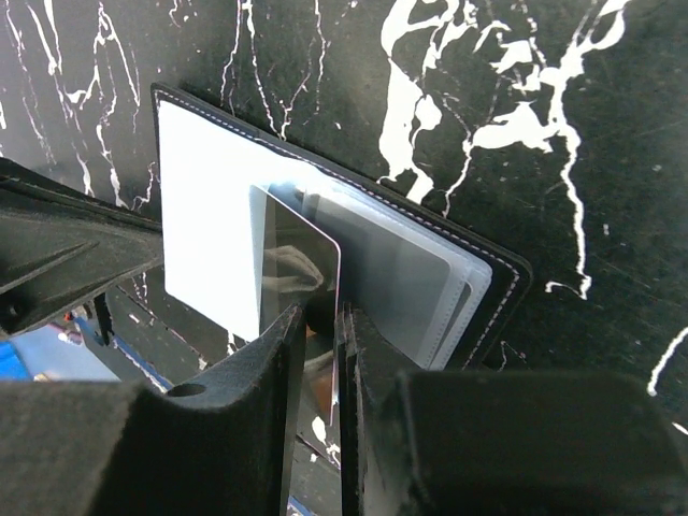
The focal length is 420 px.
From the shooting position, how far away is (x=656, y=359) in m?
0.107

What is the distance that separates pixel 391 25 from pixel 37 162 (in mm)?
288

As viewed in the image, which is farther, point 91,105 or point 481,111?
point 91,105

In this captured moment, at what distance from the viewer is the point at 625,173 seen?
94 mm

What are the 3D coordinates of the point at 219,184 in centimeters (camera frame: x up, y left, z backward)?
(3.0, 4.8, -16.2)

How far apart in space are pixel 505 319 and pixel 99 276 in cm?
17.8

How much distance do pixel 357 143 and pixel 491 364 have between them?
8.4cm

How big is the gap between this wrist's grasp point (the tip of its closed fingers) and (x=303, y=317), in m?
0.011

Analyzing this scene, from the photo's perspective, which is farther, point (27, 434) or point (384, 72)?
point (384, 72)

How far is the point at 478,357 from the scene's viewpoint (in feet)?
0.446

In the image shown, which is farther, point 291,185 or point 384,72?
point 291,185

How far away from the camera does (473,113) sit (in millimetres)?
108

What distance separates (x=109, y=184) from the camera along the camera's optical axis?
24.0 cm

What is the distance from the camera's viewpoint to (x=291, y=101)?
140 millimetres

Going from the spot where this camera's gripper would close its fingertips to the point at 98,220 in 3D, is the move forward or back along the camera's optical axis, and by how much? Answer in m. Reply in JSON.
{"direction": "forward", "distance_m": 0.036}

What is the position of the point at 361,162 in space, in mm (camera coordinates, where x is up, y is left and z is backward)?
(32, -5, -134)

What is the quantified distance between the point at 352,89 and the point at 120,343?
31.1 centimetres

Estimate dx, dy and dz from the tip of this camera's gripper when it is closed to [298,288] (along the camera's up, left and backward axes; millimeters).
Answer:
(7, 9, -10)

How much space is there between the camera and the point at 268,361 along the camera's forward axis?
0.291 feet

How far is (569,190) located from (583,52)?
3.1cm

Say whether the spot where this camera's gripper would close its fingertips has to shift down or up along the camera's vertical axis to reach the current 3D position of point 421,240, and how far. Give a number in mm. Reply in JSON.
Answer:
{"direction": "up", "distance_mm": 23}

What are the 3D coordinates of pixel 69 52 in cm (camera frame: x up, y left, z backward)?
(10.4, 13.6, -20.7)

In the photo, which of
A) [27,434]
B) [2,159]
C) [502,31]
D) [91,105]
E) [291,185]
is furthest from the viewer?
[91,105]

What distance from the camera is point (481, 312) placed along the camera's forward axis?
12.8 centimetres

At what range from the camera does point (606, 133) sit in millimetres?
93

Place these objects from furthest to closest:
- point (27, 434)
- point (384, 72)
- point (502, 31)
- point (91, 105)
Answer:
point (91, 105)
point (384, 72)
point (502, 31)
point (27, 434)
